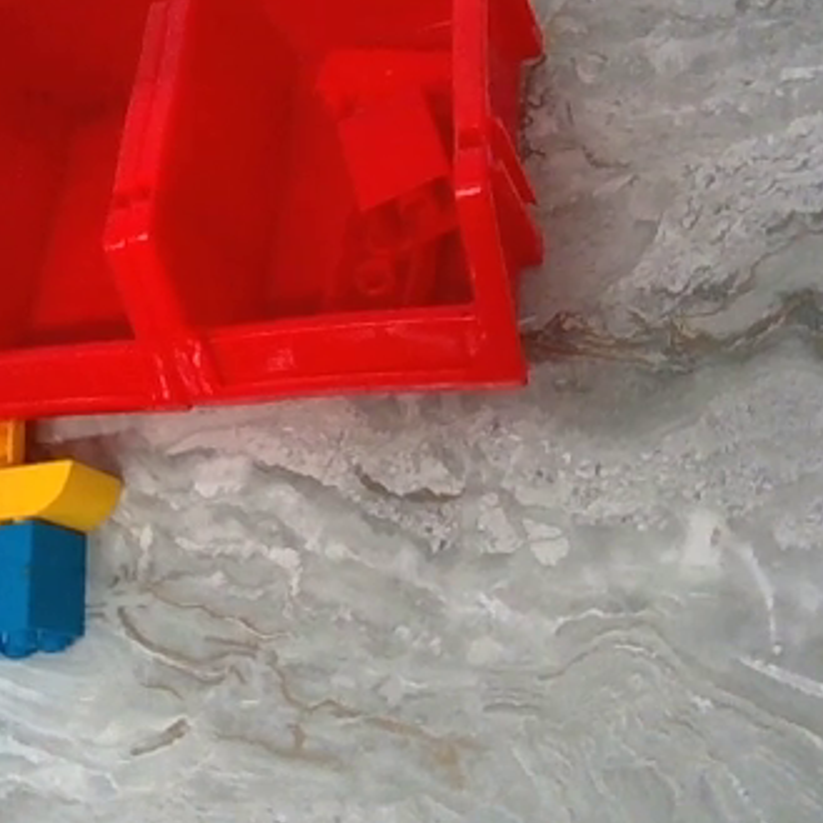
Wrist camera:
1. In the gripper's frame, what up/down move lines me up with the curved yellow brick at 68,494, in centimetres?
Down: 13.5 centimetres.
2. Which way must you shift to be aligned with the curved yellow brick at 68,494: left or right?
Left.
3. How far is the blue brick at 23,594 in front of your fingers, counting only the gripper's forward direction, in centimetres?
20.0 centimetres.
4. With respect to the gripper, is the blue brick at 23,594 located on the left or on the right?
Left.
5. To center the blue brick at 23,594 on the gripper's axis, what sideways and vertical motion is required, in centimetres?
Left: 11.8 centimetres, then down: 15.8 centimetres.
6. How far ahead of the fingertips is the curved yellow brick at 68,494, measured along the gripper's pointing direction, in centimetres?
22.7 centimetres.
